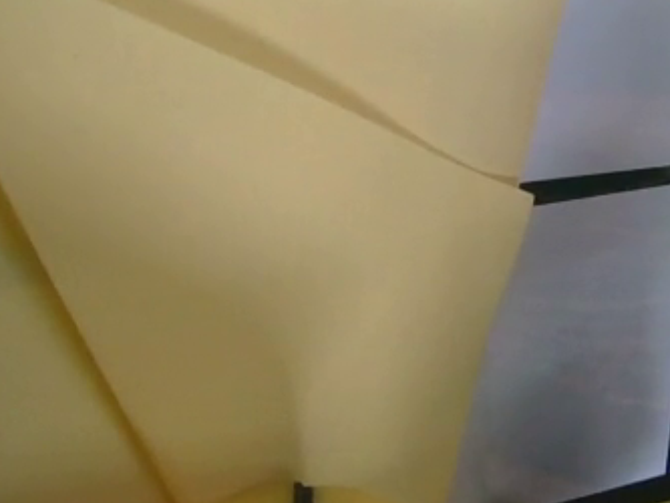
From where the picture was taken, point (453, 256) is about 114 mm away.
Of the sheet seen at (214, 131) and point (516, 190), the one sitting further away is point (516, 190).
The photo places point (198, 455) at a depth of 85 mm.
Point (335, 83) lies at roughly 91 mm from the camera.
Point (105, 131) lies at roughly 71 mm from the camera.
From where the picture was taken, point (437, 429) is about 117 mm away.
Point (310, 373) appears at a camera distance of 96 mm.
